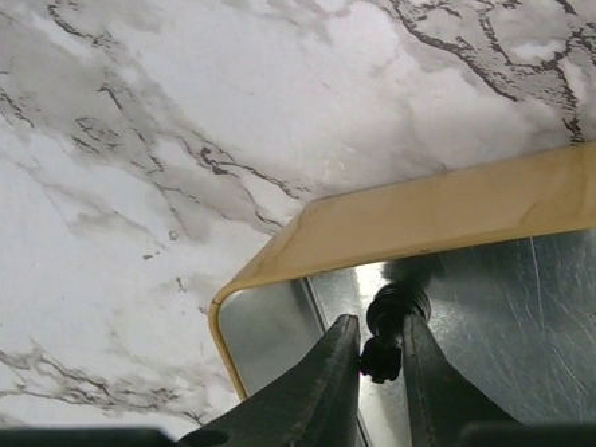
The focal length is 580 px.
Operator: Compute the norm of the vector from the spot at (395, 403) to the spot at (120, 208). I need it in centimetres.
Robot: ~10.6 cm
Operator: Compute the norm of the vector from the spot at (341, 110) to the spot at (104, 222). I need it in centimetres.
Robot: ~9.0 cm
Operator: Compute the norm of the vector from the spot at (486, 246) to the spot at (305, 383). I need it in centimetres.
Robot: ~7.6 cm
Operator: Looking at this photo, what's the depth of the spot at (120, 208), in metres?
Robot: ~0.195 m
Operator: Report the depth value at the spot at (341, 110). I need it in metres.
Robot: ~0.155 m
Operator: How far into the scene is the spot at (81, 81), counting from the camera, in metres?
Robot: ~0.182 m
